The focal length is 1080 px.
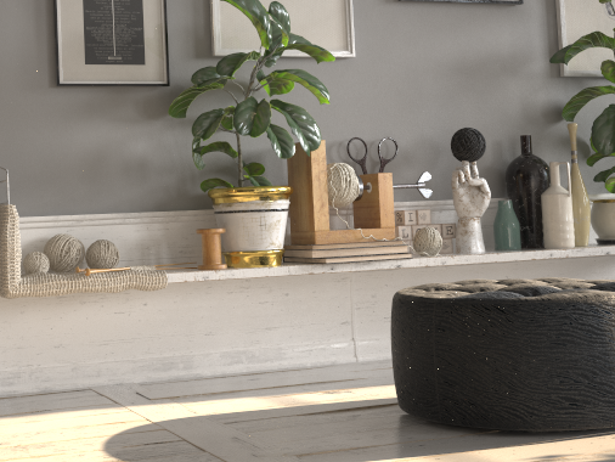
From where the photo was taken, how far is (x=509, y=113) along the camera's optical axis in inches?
178

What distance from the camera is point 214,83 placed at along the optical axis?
3.72 m

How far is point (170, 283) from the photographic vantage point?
12.7 ft

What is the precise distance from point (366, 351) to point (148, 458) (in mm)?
1718

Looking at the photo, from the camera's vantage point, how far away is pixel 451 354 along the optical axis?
281 centimetres

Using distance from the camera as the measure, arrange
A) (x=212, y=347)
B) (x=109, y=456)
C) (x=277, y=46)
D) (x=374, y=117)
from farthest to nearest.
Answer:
(x=374, y=117) → (x=212, y=347) → (x=277, y=46) → (x=109, y=456)

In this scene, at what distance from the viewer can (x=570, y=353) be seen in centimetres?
272

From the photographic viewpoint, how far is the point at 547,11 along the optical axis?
460 centimetres

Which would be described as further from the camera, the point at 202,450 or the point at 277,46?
the point at 277,46

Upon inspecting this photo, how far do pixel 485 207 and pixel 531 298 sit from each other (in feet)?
4.81

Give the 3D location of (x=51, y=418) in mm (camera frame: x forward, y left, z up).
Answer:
(3140, 749, -551)

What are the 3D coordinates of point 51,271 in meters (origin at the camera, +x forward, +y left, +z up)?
(3.67, 0.88, -0.14)

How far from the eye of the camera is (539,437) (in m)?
2.75

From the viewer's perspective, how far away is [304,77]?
3.69 metres

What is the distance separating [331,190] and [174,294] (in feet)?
2.22

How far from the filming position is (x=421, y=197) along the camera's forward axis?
170 inches

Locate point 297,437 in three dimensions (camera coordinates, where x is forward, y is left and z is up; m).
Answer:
(2.81, 0.03, -0.52)

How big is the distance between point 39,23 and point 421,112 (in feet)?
5.12

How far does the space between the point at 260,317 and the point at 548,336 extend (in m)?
1.50

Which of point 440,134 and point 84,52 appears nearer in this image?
point 84,52

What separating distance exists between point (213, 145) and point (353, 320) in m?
0.94

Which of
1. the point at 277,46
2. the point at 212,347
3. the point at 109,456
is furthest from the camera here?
the point at 212,347

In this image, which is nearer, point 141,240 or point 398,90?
point 141,240
